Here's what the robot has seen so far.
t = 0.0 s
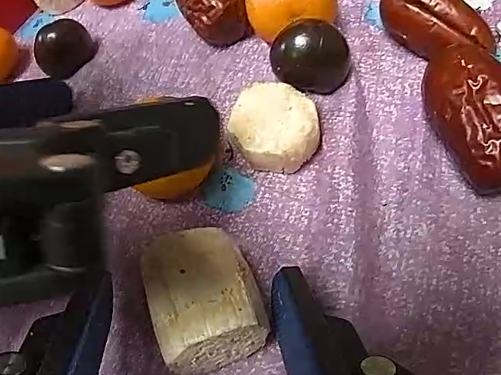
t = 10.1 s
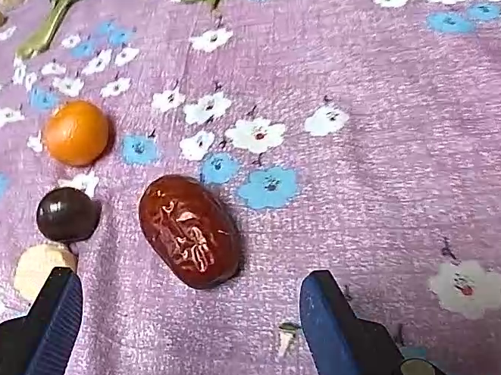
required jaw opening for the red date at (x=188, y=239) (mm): 32
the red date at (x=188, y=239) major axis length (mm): 50
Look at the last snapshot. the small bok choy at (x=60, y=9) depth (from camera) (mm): 417
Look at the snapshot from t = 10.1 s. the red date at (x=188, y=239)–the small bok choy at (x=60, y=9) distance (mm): 325
